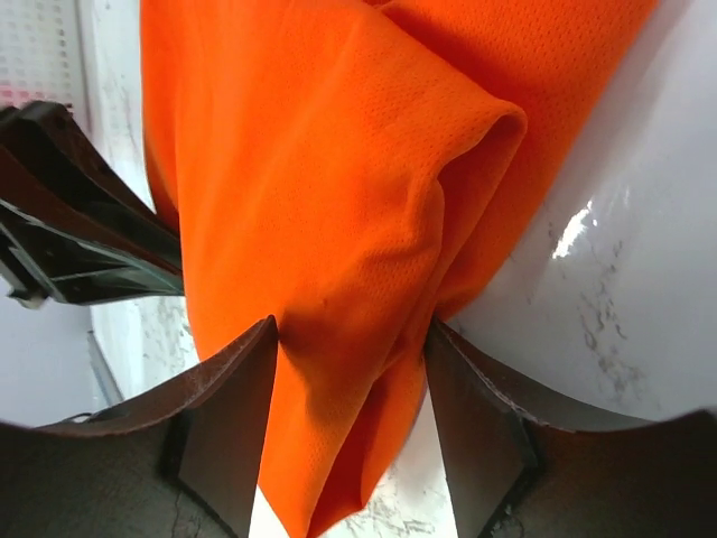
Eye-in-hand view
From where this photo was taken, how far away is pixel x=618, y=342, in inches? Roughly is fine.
4 inches
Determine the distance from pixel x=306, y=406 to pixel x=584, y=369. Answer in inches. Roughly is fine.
3 inches
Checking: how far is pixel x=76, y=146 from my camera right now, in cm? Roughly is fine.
24 centimeters
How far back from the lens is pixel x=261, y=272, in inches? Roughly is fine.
6 inches
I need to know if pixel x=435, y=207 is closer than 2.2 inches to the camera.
No
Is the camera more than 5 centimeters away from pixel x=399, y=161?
Yes
